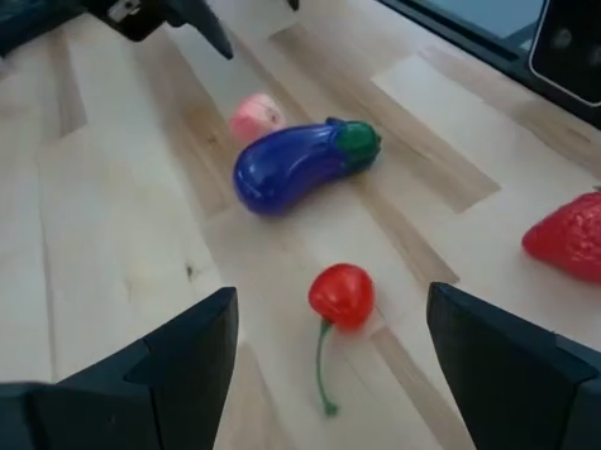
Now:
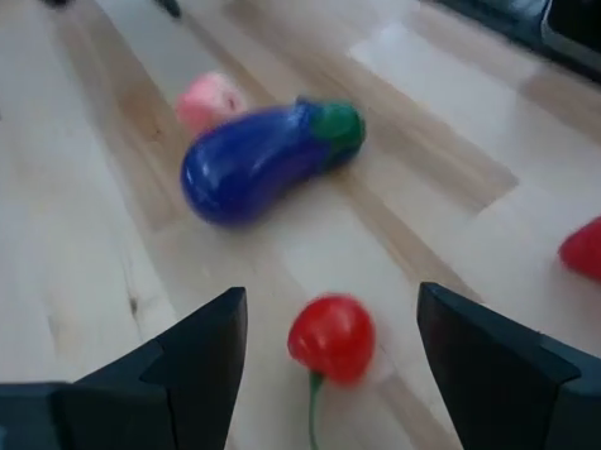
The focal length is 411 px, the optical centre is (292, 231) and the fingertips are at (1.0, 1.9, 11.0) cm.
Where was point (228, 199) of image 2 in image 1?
[268, 194]
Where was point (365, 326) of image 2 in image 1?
[366, 288]
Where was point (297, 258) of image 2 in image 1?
[318, 241]
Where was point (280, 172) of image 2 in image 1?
[309, 175]
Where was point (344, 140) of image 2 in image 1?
[362, 152]
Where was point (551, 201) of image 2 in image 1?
[522, 204]
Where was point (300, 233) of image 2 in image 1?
[322, 222]
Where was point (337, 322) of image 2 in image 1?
[345, 284]
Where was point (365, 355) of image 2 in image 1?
[365, 309]
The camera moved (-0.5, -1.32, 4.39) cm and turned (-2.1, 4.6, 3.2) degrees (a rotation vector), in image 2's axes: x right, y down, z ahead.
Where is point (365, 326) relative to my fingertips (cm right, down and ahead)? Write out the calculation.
Same point in image 1: (366, 288)
Lens distortion: small
Corrected for the turn = (366, 288) rotated by (2.1, -4.6, -3.2) degrees = (335, 269)
Parallax in y = 269 - 326 = -57 px
Pixels from centre = 269 - 231 = 38 px
Depth = (focal length * move down - pixels from centre * move ahead) / parallax = (411 * (-1.32) - 38 * 4.39) / (-57) = (-542.52 - 166.82) / (-57) = -709.34 / (-57) = 12.4 cm
Right of the camera = (x - centre x) * depth / focal length = (365 - 292) * 12.4 / 411 = 2.2 cm
Down from the camera = (y - centre y) * depth / focal length = (326 - 231) * 12.4 / 411 = 2.9 cm
From the fingertips = (right, down, depth) - fingertips = (2.2, 2.9, 12.4) - (1.0, 1.9, 11.0) = (1.2, 1.0, 1.4) cm
Would closing now pinch that exact spot? maybe
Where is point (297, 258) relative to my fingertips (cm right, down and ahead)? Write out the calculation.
Same point in image 1: (318, 241)
Lens distortion: small
Corrected for the turn = (318, 241) rotated by (2.1, -4.6, -3.2) degrees = (285, 225)
Parallax in y = 225 - 258 = -33 px
Pixels from centre = 225 - 231 = -6 px
Depth = (focal length * move down - pixels from centre * move ahead) / parallax = (411 * (-1.32) - (-6) * 4.39) / (-33) = (-542.52 - (-26.34)) / (-33) = -516.18 / (-33) = 15.6 cm
Right of the camera = (x - centre x) * depth / focal length = (297 - 292) * 15.6 / 411 = 0.2 cm
Down from the camera = (y - centre y) * depth / focal length = (258 - 231) * 15.6 / 411 = 1.0 cm
From the fingertips = (right, down, depth) - fingertips = (0.2, 1.0, 15.6) - (1.0, 1.9, 11.0) = (-0.8, -0.9, 4.6) cm
Would closing now pinch that exact spot? no
